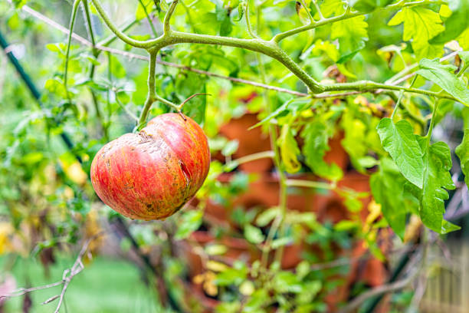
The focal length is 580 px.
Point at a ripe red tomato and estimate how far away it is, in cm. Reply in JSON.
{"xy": [152, 167], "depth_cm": 43.7}
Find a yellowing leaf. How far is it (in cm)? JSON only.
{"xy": [289, 149], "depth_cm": 58.7}
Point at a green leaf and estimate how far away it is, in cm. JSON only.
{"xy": [434, 185], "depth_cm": 44.5}
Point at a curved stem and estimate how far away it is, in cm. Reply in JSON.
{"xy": [252, 46], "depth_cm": 43.7}
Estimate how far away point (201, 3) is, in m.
0.533
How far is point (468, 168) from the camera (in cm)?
44.5
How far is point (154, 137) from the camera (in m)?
0.447
